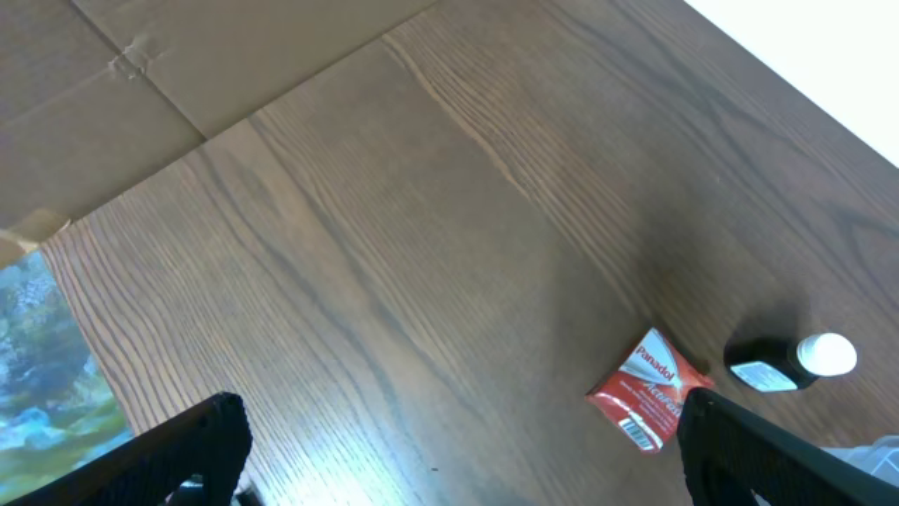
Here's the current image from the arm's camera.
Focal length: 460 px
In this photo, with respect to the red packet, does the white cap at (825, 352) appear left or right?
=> right
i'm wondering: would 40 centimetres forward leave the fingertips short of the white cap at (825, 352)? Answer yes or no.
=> no
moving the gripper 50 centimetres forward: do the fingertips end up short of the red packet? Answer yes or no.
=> no
